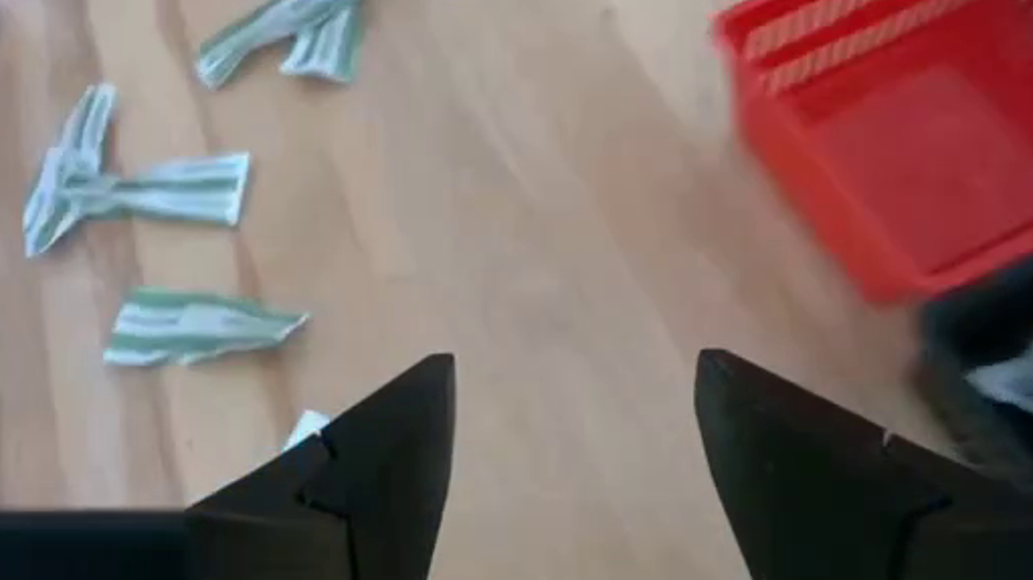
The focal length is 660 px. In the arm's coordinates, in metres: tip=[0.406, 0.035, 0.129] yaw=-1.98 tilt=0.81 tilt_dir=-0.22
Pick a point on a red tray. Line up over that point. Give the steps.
Red tray: pixel (945, 59)
Spot straight below the gripper: (613, 474)
Gap right in the picture ≈ 0.142 m
Gap up in the picture ≈ 0.156 m
Picture right, in the arm's axes = (cos(yaw), sin(yaw)) = (cos(-1.98), sin(-1.98)) = (-0.398, -0.917)
Picture up, in the arm's axes = (-sin(yaw), cos(yaw)) = (0.917, -0.398)
Move = gap right · picture right + gap up · picture up = 0.142 · (-0.398, -0.917) + 0.156 · (0.917, -0.398) = (0.087, -0.192) m
New position = tip + move = (0.406, 0.035) + (0.087, -0.192) = (0.493, -0.157) m
Distance to move = √(0.087² + (-0.192)²) = 0.211 m
Lined up before the move (within 0.02 m)? 0.211 ≥ 0.02, so no
